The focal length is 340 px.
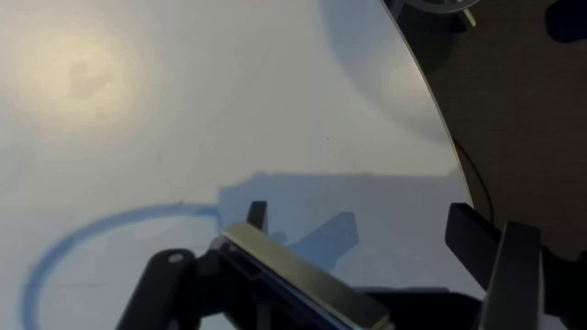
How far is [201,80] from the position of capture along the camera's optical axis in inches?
6.69

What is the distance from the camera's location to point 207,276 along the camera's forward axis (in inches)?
4.18

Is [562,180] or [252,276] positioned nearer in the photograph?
[252,276]

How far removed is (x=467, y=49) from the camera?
1.005 metres

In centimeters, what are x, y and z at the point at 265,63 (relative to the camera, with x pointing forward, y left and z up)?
(17.5, 1.6, 5.4)

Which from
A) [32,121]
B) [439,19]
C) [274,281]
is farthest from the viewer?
[439,19]

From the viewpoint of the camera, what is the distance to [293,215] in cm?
18.8

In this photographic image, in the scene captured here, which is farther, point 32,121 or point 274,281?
point 32,121

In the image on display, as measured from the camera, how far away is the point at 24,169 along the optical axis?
0.519ft

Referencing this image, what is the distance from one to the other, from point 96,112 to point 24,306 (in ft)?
0.333

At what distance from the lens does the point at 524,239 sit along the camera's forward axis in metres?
0.122

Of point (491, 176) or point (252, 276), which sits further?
point (491, 176)

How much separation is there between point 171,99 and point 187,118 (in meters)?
0.012

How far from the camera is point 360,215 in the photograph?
19.6cm

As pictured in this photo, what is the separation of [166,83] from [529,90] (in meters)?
1.209

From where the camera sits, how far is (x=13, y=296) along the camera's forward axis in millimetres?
164

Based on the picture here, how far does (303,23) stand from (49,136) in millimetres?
136

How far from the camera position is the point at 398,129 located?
19.5cm

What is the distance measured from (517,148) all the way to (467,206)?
3.640 feet

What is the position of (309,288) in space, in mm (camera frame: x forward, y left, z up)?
(84, -3, -31)

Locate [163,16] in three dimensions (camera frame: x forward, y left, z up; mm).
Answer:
(163, 64, 73)

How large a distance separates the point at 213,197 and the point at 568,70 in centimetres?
131.4

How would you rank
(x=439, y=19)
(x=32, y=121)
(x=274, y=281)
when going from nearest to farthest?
1. (x=274, y=281)
2. (x=32, y=121)
3. (x=439, y=19)
